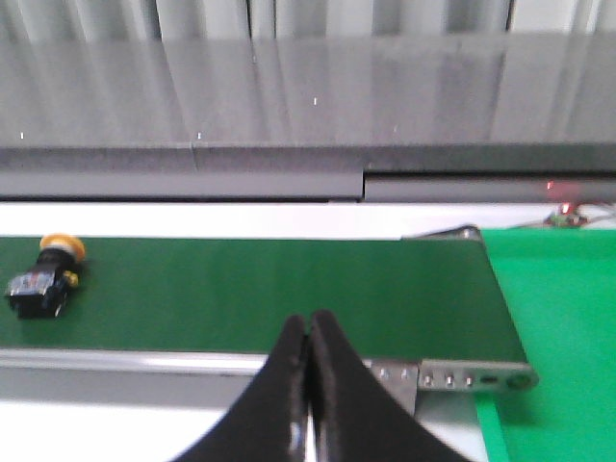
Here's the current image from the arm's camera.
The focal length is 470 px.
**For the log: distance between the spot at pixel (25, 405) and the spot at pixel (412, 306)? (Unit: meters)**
0.334 m

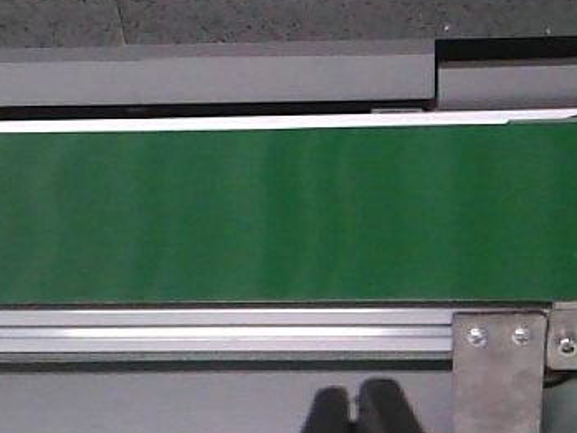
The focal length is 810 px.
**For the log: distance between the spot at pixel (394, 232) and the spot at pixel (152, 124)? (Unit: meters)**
0.326 m

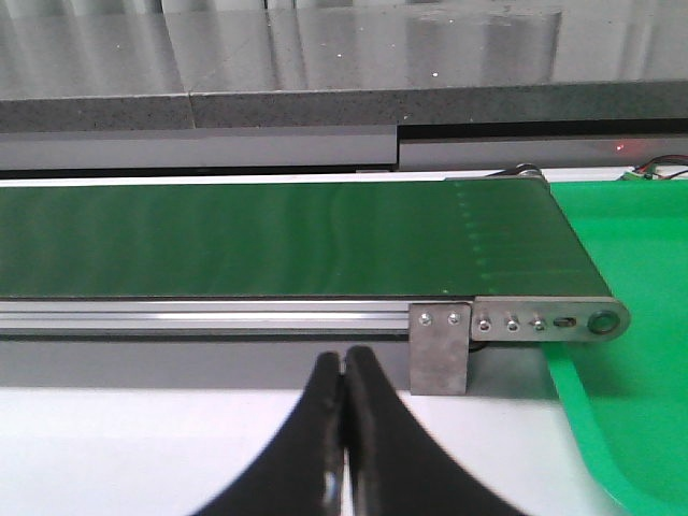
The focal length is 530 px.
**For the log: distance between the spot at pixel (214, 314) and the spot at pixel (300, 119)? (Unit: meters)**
0.312 m

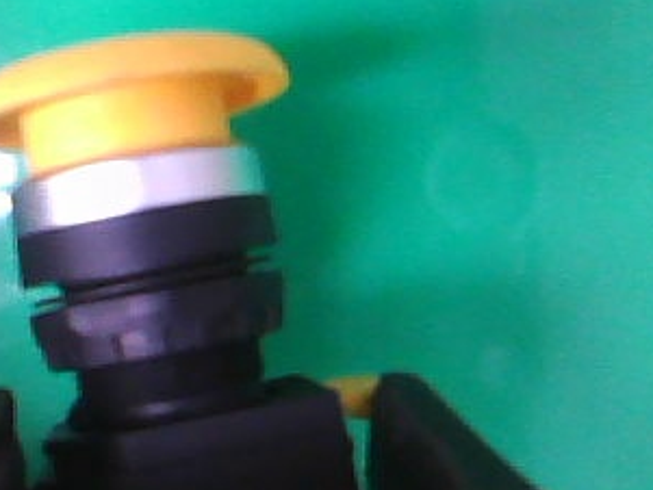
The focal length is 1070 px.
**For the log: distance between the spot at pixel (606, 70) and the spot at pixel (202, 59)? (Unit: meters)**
0.080 m

